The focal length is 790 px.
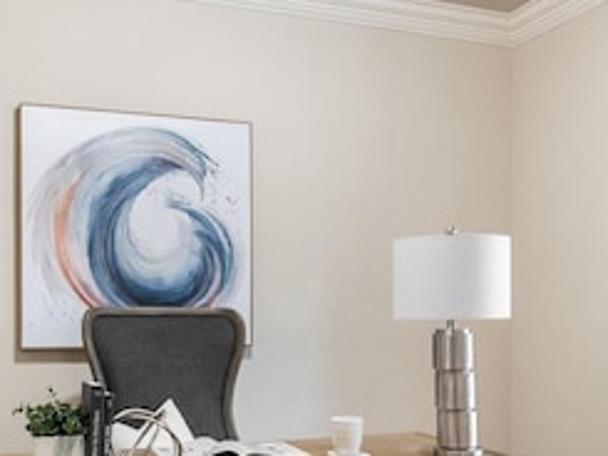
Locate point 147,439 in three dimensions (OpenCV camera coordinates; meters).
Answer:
(-0.41, 0.55, 1.96)

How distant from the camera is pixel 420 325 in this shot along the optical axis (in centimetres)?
390

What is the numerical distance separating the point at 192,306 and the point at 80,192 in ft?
2.19

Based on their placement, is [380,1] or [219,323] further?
[380,1]

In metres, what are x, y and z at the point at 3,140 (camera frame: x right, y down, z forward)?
(-1.23, -0.35, 3.23)

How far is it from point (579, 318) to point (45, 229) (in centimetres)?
242

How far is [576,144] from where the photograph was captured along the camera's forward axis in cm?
386

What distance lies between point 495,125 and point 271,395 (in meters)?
1.84

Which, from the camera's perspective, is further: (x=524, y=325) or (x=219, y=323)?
(x=524, y=325)

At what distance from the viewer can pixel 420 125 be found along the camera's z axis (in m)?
4.05

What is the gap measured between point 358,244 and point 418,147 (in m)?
0.59

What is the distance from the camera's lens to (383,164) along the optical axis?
394cm

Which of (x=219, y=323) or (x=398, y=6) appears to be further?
(x=398, y=6)

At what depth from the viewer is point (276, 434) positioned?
3.52 meters

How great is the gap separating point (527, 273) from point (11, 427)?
259 cm

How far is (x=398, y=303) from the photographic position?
2.33 m

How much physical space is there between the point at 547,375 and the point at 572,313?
34 centimetres

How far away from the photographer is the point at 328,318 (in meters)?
3.70

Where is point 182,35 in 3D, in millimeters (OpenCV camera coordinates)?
(-545, -823, 3603)

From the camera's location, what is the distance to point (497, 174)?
4.22m

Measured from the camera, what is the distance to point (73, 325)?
3.19m
